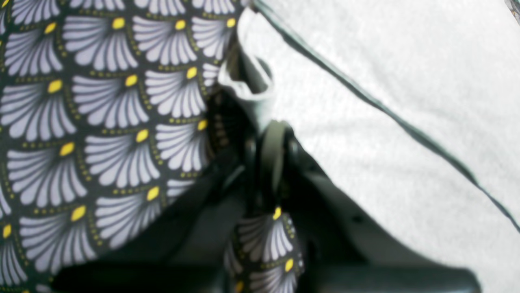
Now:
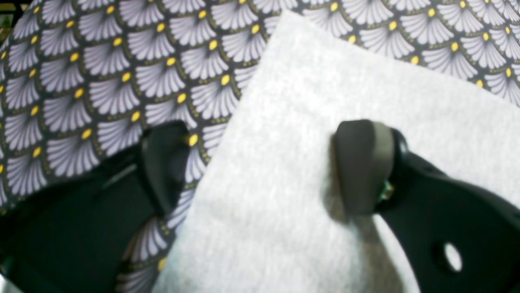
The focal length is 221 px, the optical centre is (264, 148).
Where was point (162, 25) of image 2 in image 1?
out of view
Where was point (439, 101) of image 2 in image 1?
[350, 17]
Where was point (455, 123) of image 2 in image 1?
[357, 36]
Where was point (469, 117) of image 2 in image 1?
[368, 36]
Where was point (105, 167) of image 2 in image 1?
on the gripper
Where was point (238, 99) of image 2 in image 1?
out of view
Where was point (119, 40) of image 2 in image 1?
out of view
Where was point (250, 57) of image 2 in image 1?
out of view
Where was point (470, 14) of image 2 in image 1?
out of view
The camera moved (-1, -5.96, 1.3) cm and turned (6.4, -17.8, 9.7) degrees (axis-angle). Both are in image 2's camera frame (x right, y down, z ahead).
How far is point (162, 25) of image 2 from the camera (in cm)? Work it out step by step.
Same point in image 1: out of view, so can't triangulate
Estimated depth: about 14.8 cm
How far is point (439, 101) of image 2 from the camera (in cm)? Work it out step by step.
Same point in image 1: (350, 17)
Lens distortion: small
Corrected for the turn = (350, 17) rotated by (-6.4, 17.8, -9.7) degrees = (407, 10)
Disparity in y = 10 - 101 = -91 px
Pixels from centre = 10 - 148 = -138 px
Depth = (focal length * move down - pixels from centre * move ahead) / disparity = (221 * (-5.96) - (-138) * 1.3) / (-91) = (-1317.16 - (-179.4)) / (-91) = -1137.76 / (-91) = 12.5 cm
